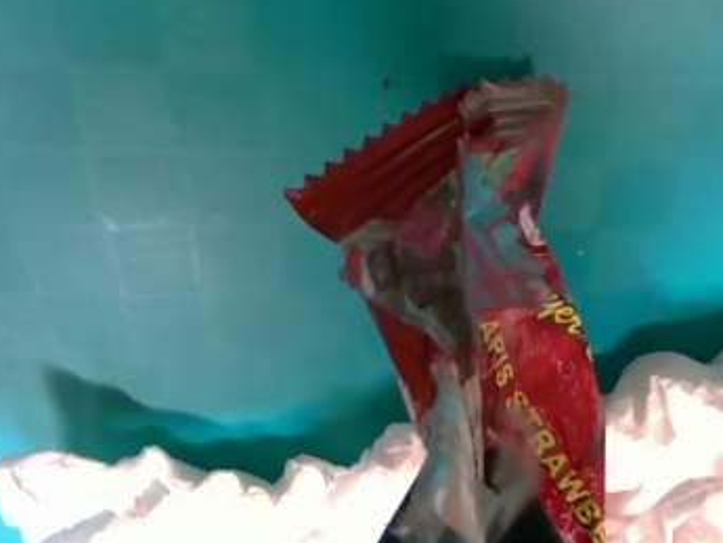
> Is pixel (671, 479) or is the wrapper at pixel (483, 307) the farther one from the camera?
pixel (671, 479)
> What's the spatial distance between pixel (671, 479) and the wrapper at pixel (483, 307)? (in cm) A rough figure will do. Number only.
5
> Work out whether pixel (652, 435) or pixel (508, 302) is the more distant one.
pixel (652, 435)
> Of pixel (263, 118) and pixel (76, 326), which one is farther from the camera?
pixel (76, 326)
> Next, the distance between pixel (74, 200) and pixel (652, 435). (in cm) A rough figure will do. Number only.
10
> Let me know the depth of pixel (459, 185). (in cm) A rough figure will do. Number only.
10
